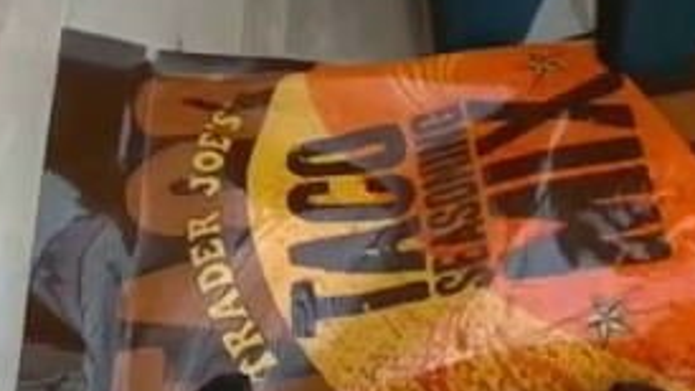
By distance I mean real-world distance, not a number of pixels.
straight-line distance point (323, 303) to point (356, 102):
0.034 metres.
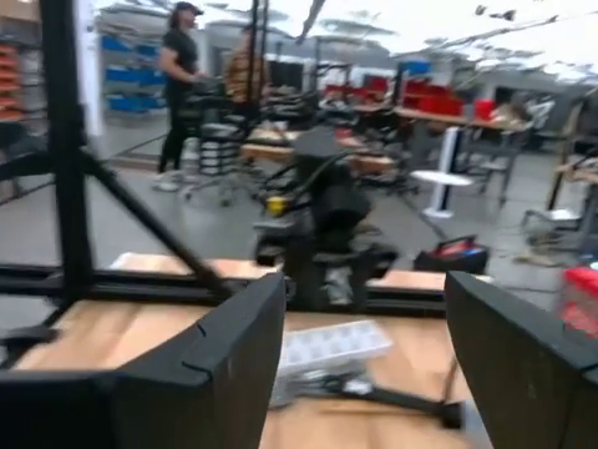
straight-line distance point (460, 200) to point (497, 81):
1.342 metres.
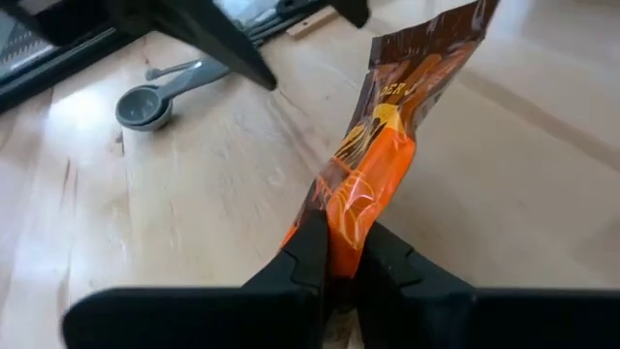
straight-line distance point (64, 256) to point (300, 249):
0.214 metres.
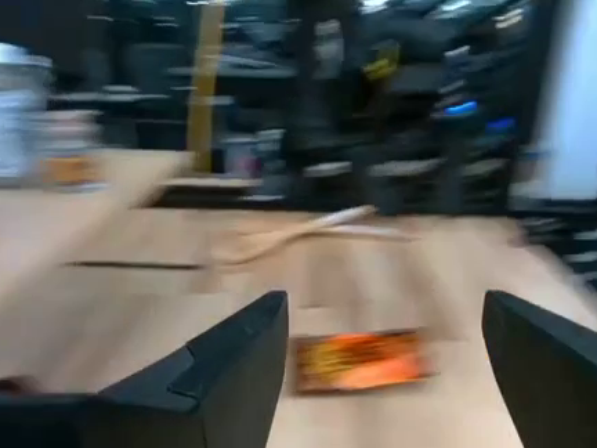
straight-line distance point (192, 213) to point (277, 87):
0.526 metres.
